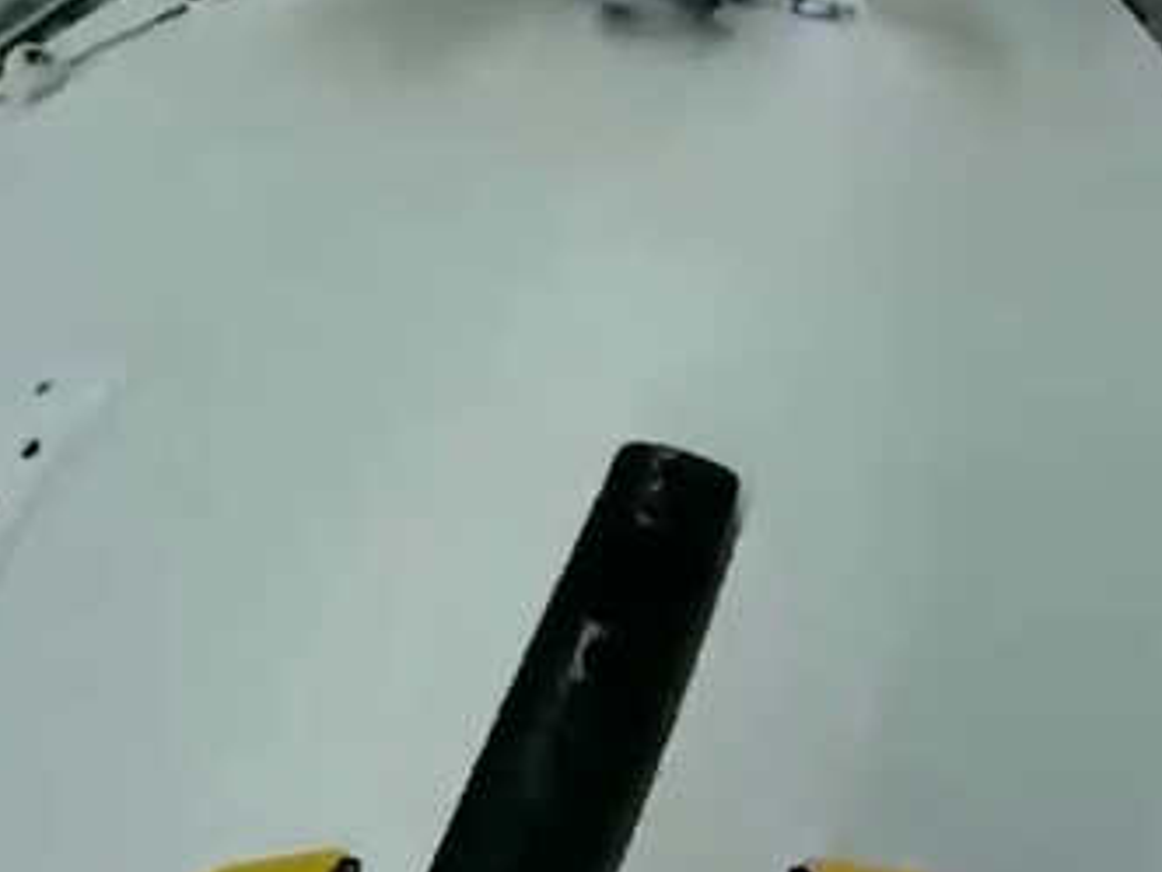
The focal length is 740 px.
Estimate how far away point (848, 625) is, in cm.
20.2
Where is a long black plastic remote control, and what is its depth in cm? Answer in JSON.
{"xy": [533, 845], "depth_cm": 16.3}
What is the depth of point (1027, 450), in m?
0.233
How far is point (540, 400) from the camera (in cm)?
24.6
